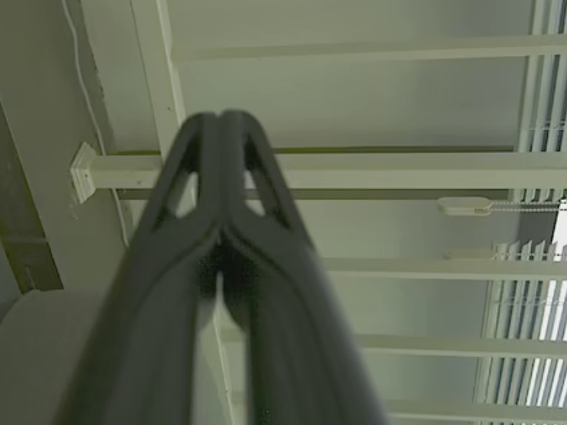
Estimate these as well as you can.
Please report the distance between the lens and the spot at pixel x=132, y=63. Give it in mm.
Around 1135 millimetres.
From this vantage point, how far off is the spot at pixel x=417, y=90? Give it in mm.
Around 1173 millimetres.
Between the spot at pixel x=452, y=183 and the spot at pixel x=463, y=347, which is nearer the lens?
The spot at pixel x=452, y=183.
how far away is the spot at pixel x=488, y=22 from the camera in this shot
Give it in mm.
Around 1082 millimetres.
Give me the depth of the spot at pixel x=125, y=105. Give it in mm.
Around 1186 millimetres.
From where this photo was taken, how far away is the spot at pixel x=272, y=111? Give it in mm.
Around 1199 millimetres.
